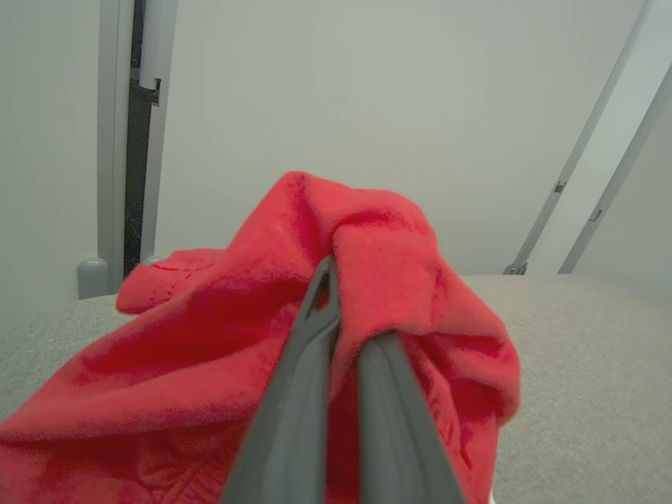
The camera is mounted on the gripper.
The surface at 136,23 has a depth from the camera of 39.5 cm.
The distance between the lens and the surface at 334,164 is 62.2 cm.
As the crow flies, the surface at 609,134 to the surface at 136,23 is 108.6 cm.
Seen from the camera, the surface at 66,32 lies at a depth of 36.5 cm.
